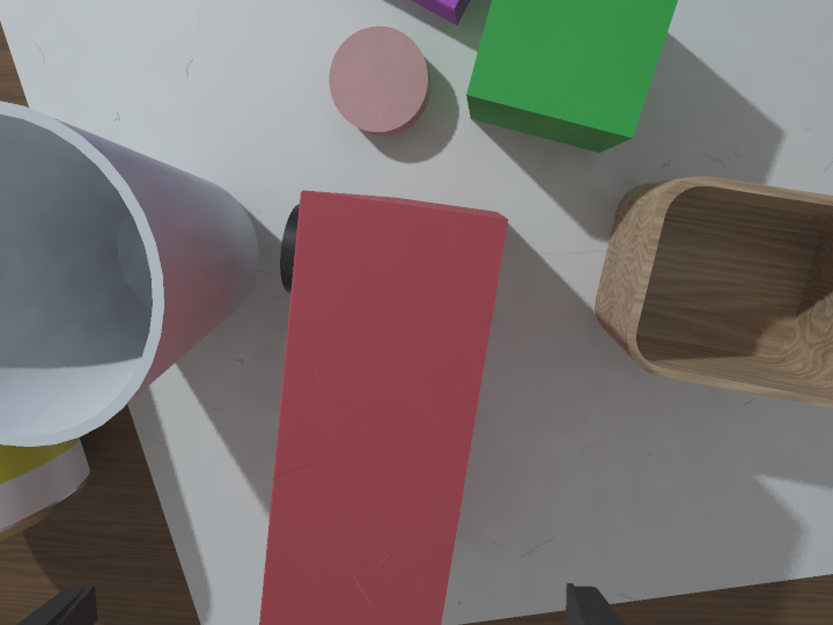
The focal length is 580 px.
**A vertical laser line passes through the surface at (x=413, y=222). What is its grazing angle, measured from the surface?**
~90 degrees.

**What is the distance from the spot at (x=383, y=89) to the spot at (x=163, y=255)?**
~103 mm.

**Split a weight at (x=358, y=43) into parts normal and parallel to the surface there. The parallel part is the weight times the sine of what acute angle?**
~0 degrees.

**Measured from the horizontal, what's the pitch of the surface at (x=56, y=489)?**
~82 degrees.

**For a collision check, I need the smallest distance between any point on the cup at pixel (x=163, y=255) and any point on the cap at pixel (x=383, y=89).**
~52 mm.

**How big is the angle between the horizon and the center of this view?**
~78 degrees.

